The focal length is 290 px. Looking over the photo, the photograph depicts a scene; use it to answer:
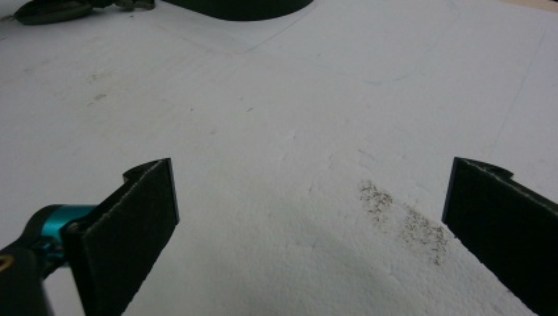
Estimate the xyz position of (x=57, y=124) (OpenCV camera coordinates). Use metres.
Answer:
(-0.167, -0.025, 0.214)

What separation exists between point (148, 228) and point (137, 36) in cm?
28.5

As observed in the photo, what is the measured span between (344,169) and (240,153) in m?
0.066

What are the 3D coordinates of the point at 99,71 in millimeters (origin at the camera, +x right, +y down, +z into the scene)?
(-162, -78, 257)

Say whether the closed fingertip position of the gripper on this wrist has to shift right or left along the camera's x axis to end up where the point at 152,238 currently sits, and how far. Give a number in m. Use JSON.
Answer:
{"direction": "left", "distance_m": 0.044}

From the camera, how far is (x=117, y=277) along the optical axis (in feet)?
0.210

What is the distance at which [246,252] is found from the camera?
14.3 cm

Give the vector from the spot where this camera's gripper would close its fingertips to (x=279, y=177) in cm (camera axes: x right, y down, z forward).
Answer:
(-0.8, 0.5, 5.8)

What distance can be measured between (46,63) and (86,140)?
0.443 ft

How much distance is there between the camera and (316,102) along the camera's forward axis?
0.694 feet

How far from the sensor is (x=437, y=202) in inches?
6.03

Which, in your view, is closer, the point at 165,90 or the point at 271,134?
the point at 271,134

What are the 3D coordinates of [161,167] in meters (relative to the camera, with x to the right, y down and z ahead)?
(-0.035, 0.003, 0.086)

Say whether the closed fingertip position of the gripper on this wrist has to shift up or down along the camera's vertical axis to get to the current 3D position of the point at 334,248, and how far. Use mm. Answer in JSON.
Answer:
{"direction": "down", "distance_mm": 38}

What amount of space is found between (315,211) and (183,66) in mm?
180

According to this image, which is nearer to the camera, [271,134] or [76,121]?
[271,134]

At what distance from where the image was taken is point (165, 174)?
0.088 m

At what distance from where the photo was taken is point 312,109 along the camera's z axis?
0.676 ft

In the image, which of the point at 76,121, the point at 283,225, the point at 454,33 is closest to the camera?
the point at 283,225

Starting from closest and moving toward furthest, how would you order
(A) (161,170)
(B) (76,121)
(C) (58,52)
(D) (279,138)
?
(A) (161,170) < (D) (279,138) < (B) (76,121) < (C) (58,52)

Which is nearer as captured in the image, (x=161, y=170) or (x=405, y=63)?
(x=161, y=170)

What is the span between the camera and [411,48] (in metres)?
0.249

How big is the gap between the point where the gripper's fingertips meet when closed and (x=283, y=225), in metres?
0.049

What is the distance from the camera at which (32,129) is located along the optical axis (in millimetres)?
212

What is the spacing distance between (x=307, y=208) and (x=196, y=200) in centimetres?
6.3

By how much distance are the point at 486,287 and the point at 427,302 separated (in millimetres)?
28

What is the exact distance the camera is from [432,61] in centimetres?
23.4
